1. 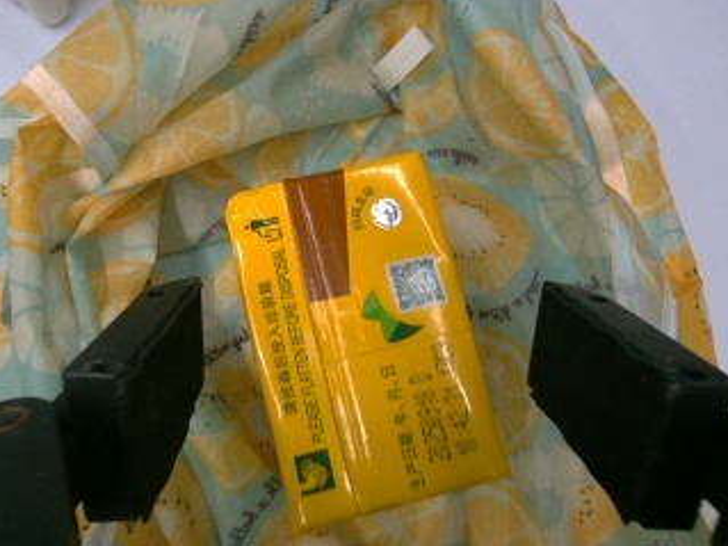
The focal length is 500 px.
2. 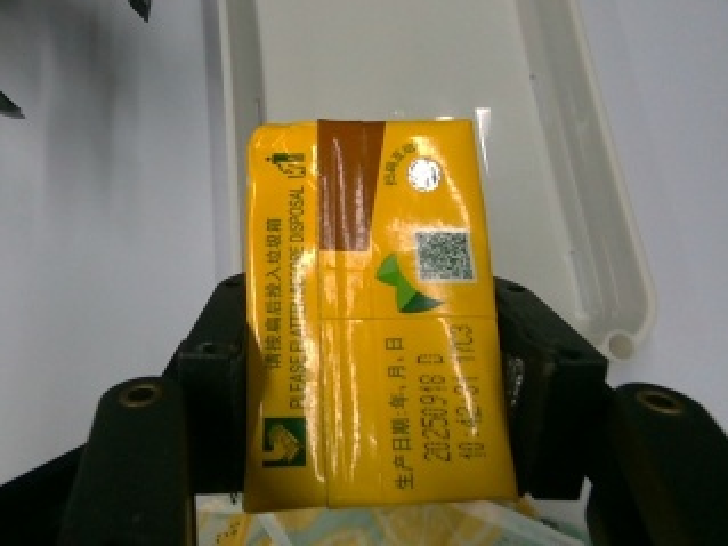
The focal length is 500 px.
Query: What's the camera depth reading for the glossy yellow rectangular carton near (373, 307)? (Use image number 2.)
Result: 7.9 centimetres
